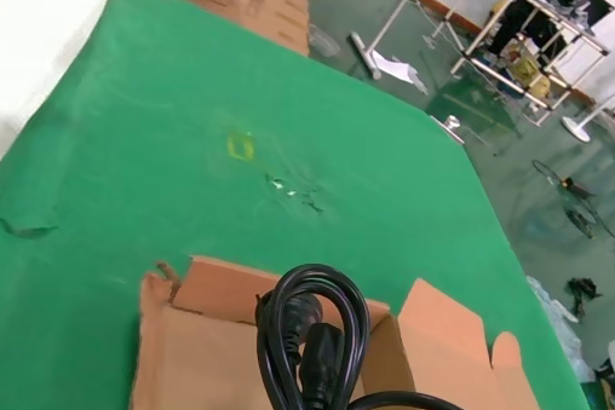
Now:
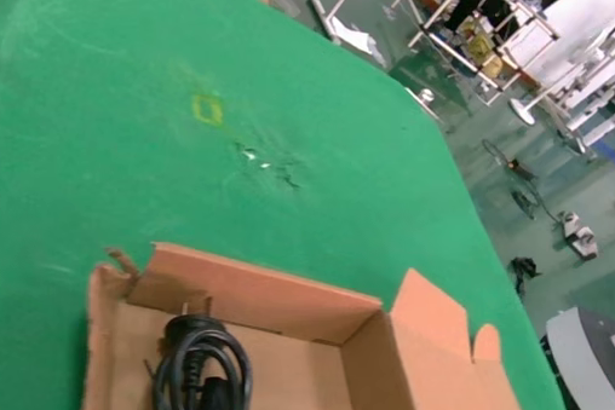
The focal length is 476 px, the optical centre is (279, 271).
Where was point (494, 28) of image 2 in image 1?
[540, 48]
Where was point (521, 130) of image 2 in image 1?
[576, 148]
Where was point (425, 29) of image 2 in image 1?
[467, 55]
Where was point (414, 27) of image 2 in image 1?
[457, 53]
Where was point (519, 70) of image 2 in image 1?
[569, 88]
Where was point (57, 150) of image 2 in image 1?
[116, 187]
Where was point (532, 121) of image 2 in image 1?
[587, 138]
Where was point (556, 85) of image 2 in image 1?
[611, 100]
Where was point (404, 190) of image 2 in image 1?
[426, 211]
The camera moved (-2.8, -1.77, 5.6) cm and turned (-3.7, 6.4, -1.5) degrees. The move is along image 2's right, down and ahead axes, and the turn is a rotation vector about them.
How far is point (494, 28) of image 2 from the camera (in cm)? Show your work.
Match in image 1: (540, 48)
Lens distortion: small
Corrected for the turn = (540, 48) rotated by (3.7, -6.4, 1.5) degrees = (487, 29)
Shift in x = 487 - 494 = -7 px, too small to triangulate
Depth by eye ~ 400.3 cm
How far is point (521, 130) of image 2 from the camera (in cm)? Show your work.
Match in image 1: (576, 148)
Lens distortion: small
Corrected for the turn = (576, 148) rotated by (3.7, -6.4, 1.5) degrees = (514, 130)
Shift in x = 514 - 521 = -7 px, too small to triangulate
Depth by eye ~ 440.6 cm
